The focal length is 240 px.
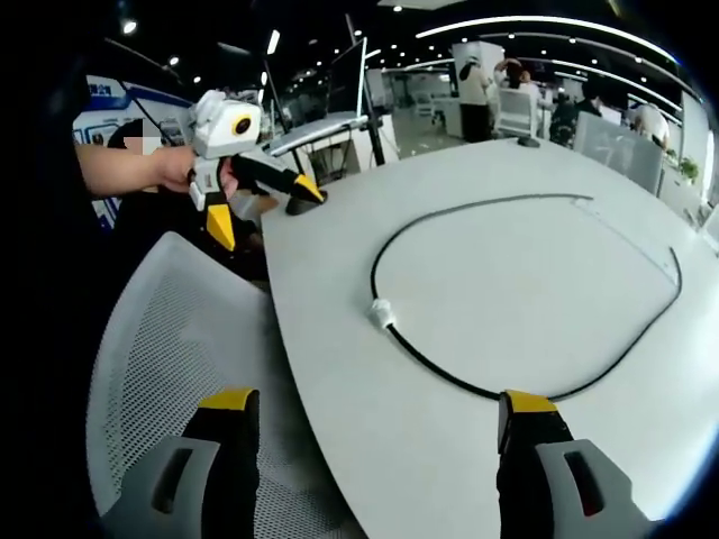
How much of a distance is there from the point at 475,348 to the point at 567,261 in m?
0.204

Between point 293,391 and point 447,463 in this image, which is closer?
point 447,463

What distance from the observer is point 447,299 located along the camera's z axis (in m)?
0.253

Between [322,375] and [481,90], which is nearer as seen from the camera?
[322,375]

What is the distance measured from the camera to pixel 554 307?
0.208 m

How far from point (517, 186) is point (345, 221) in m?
0.377

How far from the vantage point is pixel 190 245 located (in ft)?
0.812

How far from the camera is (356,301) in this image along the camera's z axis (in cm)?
27.8

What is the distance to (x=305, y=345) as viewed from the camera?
0.245 meters

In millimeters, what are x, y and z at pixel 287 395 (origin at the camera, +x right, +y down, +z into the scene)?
(-89, 125, 221)

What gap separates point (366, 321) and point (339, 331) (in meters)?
0.031

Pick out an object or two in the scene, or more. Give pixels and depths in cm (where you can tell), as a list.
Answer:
- mesh chair seat [169, 371]
- cable [449, 377]
- gland [380, 314]: 23.8 cm

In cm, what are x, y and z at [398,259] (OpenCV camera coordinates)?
(3.8, -2.5, 31.6)

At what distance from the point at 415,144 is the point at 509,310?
12.540 feet

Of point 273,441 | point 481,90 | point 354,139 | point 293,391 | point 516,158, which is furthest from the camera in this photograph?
point 481,90

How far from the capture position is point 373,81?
12.476 feet

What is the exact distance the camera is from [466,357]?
199 mm

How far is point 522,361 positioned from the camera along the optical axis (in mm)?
180
